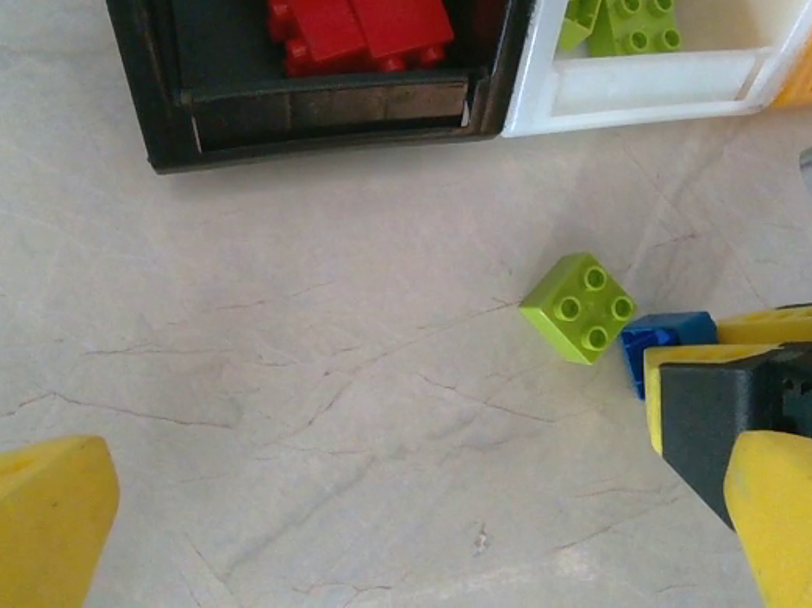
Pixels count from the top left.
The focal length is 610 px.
Query: Seen from the wrist camera, if the lime green brick near [636, 22] were carried over to a box held by the gripper, which way would the lime green brick near [636, 22] move, left or right?
Result: left
Query: Which side of the lime green lego near [577, 307] do I put my fingers on to slide it farther from the gripper, left or right, in the camera view?
Result: left
Query: Counting pixel columns from the left edge, does the lime green brick near [636, 22] come before the middle column?
Result: no
Query: Between saying the blue lego near [678, 328] is on the photo's right and saying it is on the photo's left, which is the mistake, the first or the second?
Result: the second
Query: Suppose the image is a map with north at the bottom. Is the lime green brick near [636, 22] north of the lime green lego near [577, 307]?
Result: no
